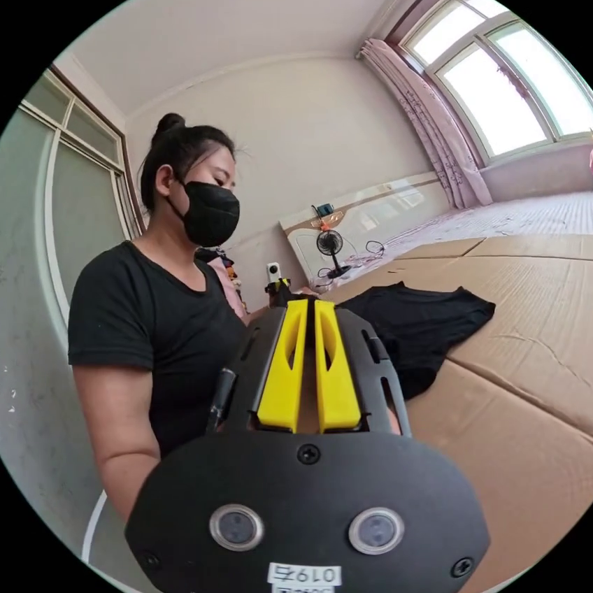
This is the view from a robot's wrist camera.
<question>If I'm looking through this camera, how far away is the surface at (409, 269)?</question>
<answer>2.8 feet</answer>
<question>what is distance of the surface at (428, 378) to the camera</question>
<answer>0.8 feet</answer>
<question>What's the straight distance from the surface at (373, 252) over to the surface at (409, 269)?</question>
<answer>3.0 feet</answer>
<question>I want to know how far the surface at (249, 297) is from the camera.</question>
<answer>6.4 feet</answer>
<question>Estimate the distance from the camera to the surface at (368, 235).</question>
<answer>6.2 feet</answer>
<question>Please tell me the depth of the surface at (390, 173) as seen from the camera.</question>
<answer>6.3 feet</answer>
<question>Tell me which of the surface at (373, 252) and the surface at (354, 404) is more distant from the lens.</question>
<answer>The surface at (373, 252)</answer>
